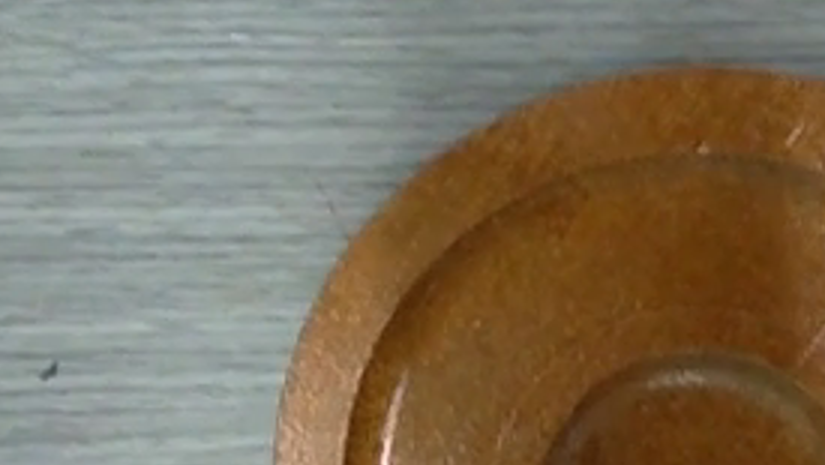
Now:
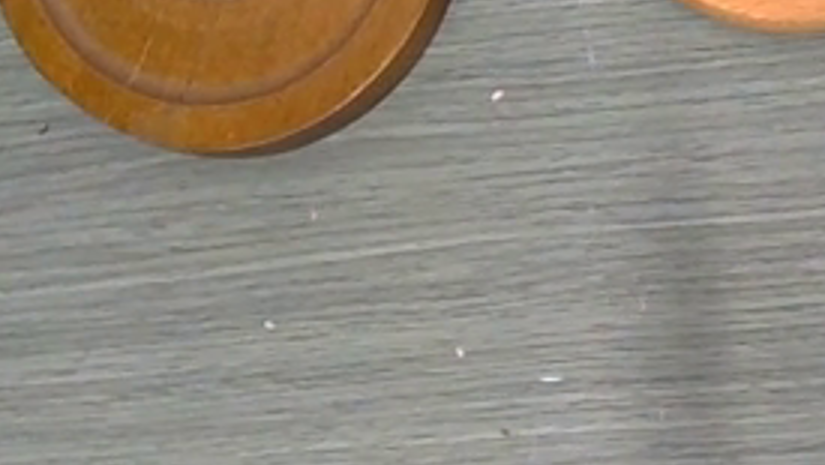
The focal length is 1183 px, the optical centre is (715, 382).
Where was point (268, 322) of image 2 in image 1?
out of view
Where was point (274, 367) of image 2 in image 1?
out of view
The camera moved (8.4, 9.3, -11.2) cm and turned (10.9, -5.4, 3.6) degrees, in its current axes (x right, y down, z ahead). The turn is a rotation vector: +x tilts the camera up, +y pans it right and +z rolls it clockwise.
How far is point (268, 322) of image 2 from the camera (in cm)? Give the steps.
Match in image 1: out of view, so can't triangulate
Estimated depth: about 26.9 cm
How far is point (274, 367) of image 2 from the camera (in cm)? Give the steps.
Match in image 1: out of view, so can't triangulate
Estimated depth: about 26.9 cm
